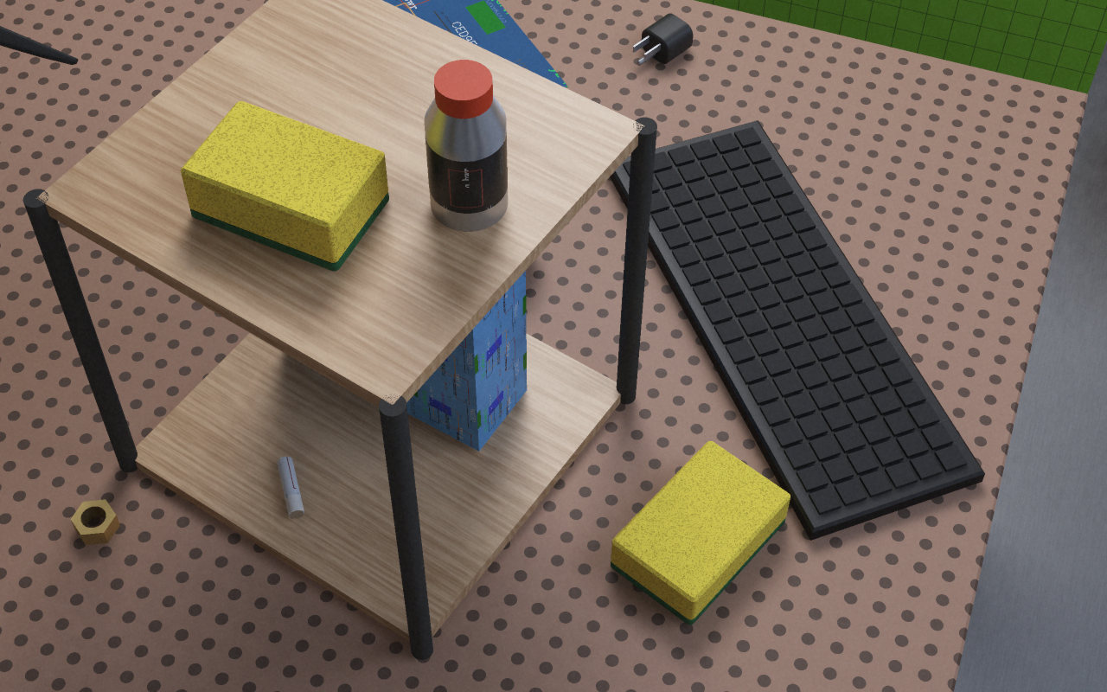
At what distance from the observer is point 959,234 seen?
49.99 inches

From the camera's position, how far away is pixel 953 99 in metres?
1.359

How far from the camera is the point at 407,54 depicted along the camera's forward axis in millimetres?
998

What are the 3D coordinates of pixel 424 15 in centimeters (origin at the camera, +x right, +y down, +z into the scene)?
(-10.9, -27.8, 139.8)

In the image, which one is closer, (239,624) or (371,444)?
(239,624)

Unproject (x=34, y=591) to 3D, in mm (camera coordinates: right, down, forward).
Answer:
(-336, 159, 1078)

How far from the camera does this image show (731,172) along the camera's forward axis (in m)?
1.288

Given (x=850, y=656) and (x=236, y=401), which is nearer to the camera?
(x=850, y=656)

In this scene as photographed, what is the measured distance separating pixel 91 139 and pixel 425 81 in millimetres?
449

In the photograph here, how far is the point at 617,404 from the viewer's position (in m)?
1.167

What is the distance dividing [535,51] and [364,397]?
0.590 meters

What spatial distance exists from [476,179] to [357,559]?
0.316 meters

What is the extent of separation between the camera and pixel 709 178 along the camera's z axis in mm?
1284

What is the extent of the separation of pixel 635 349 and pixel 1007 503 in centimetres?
111.8

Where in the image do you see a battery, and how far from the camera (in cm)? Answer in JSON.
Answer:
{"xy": [291, 488], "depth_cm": 110.3}

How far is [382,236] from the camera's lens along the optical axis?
0.910 metres

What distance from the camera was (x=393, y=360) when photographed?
0.859 metres

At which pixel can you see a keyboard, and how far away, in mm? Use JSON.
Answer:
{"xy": [796, 335], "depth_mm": 1188}
